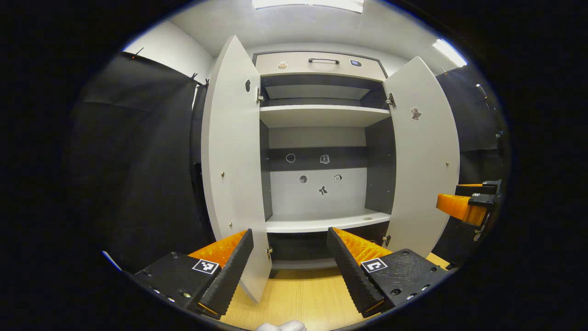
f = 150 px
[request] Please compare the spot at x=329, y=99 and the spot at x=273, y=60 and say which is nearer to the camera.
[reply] the spot at x=273, y=60
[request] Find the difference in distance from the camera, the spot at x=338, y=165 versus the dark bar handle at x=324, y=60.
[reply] 0.273 meters
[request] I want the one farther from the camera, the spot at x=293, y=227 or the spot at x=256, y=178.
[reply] the spot at x=293, y=227
